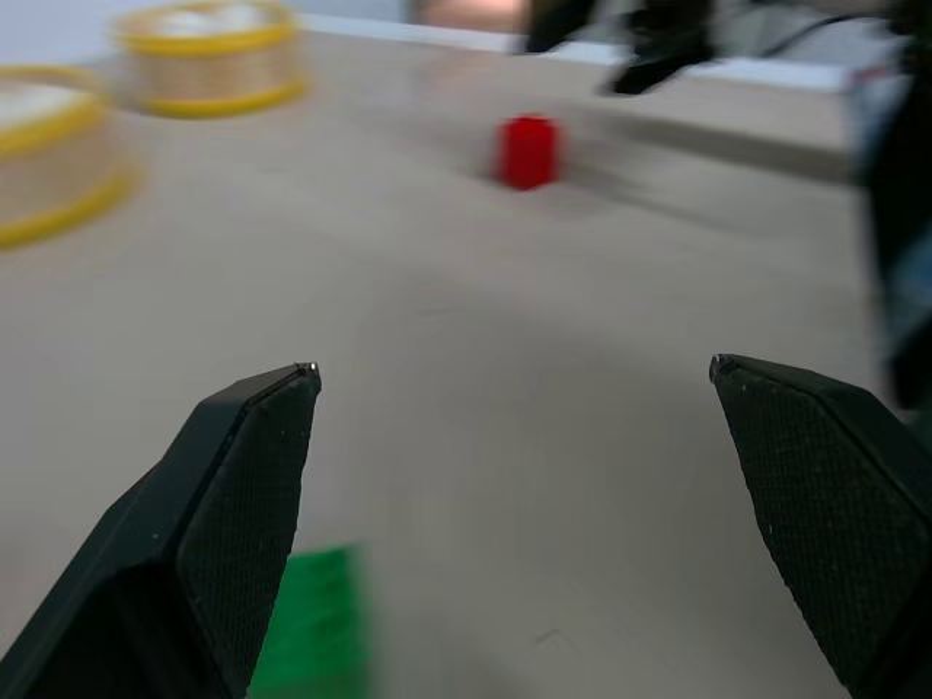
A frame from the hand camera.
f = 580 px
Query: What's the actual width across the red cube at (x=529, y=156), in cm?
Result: 3.8
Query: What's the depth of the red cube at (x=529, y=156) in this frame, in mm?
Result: 363
